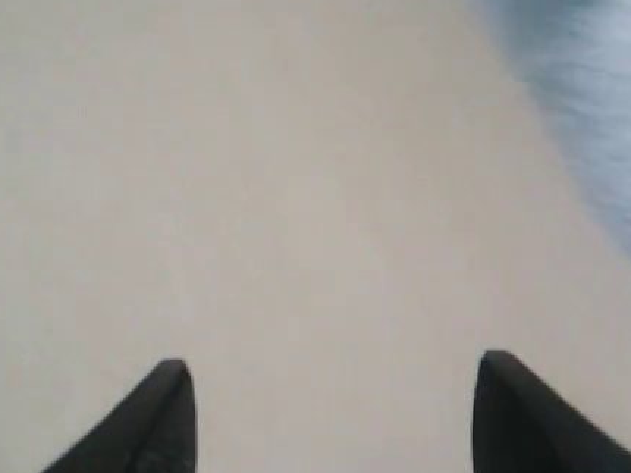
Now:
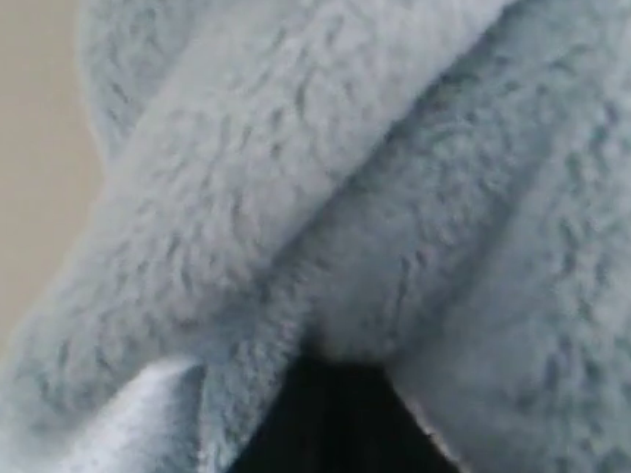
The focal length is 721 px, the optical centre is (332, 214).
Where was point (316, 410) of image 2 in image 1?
on the gripper
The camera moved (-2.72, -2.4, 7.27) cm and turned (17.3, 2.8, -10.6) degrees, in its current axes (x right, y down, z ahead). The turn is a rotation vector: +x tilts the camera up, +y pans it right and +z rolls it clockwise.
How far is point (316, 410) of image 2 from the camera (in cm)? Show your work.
Match in image 1: it moves with the camera, so can't triangulate
Depth: about 9.7 cm
